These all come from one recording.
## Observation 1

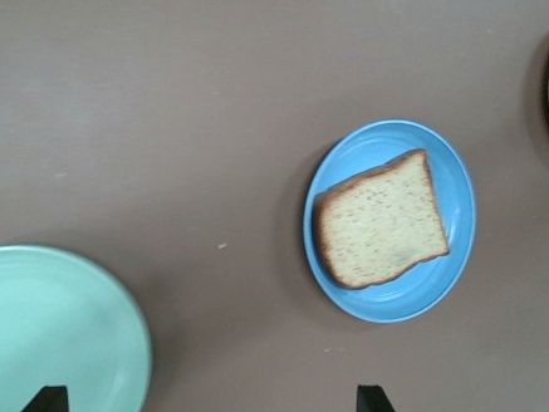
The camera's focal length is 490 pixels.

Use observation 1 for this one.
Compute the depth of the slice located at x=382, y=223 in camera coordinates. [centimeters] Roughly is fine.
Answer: 47
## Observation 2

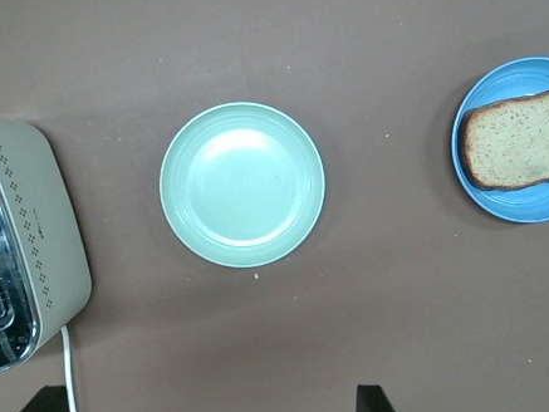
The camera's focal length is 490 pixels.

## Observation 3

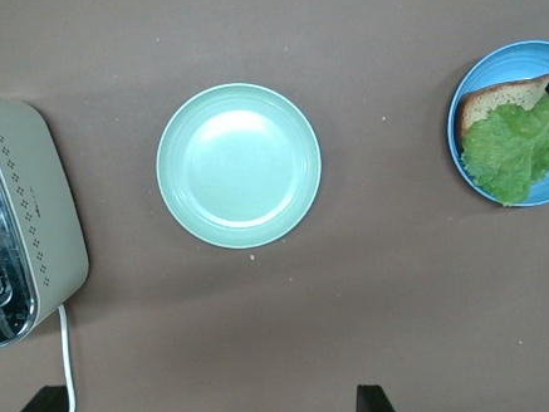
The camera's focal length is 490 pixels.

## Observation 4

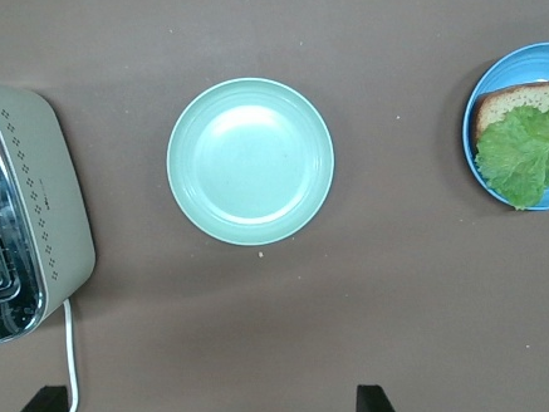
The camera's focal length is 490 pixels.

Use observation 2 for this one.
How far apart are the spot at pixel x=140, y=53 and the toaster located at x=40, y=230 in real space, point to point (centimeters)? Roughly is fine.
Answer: 25
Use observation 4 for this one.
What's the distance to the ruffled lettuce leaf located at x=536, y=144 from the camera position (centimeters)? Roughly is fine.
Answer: 58
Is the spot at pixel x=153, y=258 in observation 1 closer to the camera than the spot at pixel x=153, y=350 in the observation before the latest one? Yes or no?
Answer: yes
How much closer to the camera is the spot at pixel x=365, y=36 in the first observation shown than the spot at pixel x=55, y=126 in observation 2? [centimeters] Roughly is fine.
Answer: 10
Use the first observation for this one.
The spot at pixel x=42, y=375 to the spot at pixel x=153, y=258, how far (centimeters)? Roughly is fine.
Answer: 13
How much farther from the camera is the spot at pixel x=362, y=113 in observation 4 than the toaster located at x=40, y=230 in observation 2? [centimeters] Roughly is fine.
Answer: 13
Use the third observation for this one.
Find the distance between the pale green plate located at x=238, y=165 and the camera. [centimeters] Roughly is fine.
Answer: 60
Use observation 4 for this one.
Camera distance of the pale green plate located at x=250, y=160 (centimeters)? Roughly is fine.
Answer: 59
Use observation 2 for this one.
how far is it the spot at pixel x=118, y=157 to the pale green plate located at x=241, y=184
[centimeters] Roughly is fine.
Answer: 16
